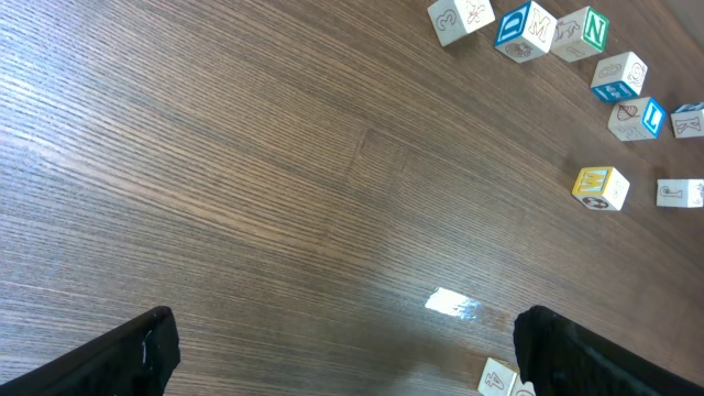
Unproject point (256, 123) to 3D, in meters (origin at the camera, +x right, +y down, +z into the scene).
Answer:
(-0.060, -0.046, 0.219)

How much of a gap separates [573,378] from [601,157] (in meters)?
0.355

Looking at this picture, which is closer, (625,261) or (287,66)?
(287,66)

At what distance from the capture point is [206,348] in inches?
8.39

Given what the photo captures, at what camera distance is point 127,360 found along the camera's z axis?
2.94 inches

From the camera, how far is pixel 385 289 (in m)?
0.261

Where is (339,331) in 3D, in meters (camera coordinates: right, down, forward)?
(-0.010, 0.092, 0.248)

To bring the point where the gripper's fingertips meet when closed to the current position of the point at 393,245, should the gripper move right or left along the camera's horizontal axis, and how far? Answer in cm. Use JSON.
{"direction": "right", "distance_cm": 3.0}

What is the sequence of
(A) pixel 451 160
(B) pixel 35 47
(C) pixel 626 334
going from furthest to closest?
(C) pixel 626 334 > (A) pixel 451 160 > (B) pixel 35 47

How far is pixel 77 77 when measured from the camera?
182 millimetres

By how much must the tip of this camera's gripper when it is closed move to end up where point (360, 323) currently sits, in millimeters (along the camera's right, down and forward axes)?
(5, 56, 159)

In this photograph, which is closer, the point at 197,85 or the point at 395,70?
the point at 197,85

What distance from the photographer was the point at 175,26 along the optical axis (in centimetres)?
19.9

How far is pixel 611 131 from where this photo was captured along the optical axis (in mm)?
360

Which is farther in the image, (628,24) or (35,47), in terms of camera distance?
(628,24)

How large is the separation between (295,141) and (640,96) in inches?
15.03

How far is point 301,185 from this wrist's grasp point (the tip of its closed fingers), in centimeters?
14.8

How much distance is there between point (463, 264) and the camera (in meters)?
0.290

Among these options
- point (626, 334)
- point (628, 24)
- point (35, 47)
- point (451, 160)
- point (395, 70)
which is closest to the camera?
point (35, 47)

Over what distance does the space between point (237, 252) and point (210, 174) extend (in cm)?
5.0

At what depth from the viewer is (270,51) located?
220mm

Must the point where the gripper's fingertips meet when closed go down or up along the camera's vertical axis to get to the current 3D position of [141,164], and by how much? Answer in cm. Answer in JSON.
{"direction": "up", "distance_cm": 5.3}

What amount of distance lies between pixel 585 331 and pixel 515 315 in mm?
269

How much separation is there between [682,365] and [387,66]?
52.2cm

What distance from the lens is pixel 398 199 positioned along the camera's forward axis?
26.2 cm

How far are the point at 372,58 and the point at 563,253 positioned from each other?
25.7cm

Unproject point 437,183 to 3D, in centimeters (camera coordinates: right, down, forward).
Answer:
(6.4, -1.2, 27.6)
